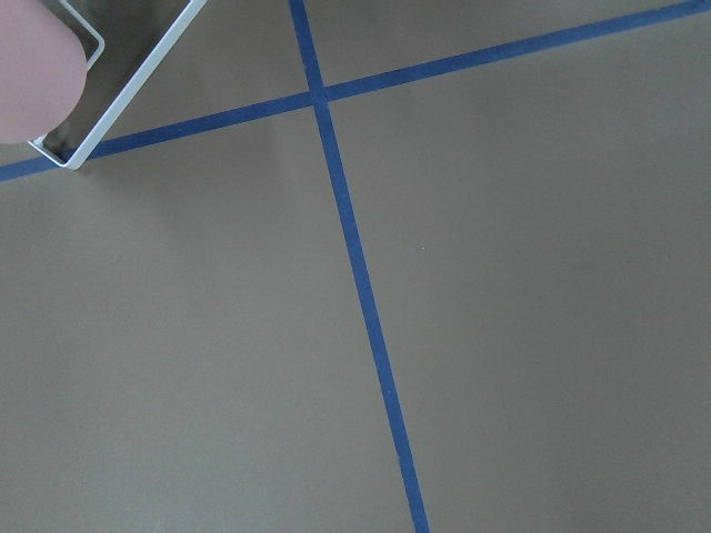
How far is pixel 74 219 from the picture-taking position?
1.146ft

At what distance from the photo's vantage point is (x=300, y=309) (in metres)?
0.355

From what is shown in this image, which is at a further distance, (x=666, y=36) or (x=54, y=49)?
(x=666, y=36)

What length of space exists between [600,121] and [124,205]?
328mm

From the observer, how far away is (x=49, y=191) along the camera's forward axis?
0.348m

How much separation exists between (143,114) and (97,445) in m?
0.230

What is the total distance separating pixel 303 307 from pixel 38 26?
21.6 centimetres

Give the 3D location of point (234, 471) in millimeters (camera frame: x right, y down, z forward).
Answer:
(-85, 142, 362)

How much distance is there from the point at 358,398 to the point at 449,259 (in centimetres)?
11.5

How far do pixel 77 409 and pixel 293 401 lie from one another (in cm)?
15.0

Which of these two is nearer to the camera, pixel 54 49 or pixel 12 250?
pixel 54 49

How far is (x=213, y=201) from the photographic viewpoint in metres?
0.350

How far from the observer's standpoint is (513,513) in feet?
1.203

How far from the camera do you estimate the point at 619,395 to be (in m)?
0.363

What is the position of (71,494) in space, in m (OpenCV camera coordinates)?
(-0.199, 0.159, 0.361)

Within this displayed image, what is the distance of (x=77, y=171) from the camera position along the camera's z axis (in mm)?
347

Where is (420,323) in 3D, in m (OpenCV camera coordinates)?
(0.045, 0.038, 0.358)

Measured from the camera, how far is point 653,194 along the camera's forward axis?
1.162 ft

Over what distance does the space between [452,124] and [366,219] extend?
0.284 ft

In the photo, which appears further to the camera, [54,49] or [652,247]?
[652,247]

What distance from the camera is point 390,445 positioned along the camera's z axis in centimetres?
36.2
